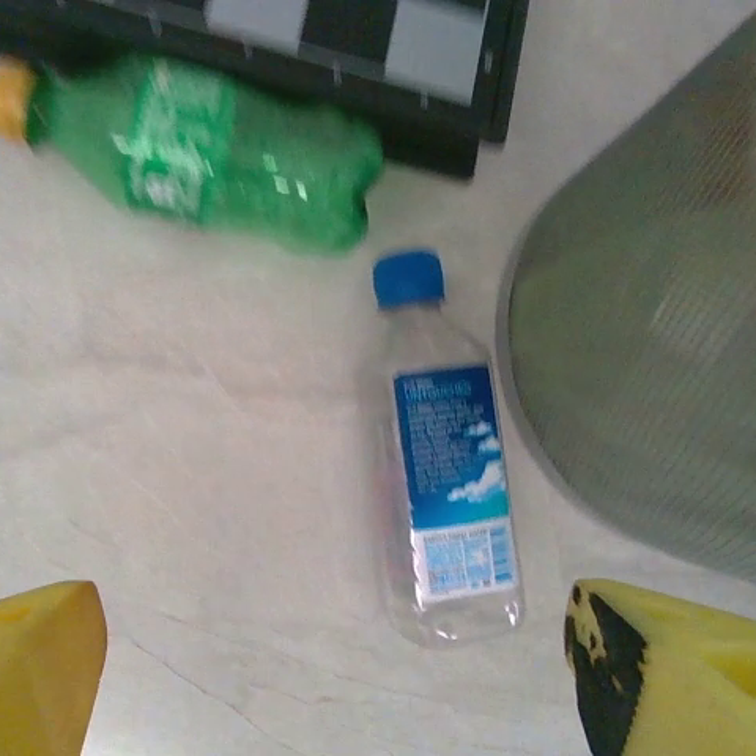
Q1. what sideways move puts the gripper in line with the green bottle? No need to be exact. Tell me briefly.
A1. From here, 4 centimetres to the left.

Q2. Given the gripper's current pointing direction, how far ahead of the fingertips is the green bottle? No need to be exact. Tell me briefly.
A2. 18 centimetres or so.

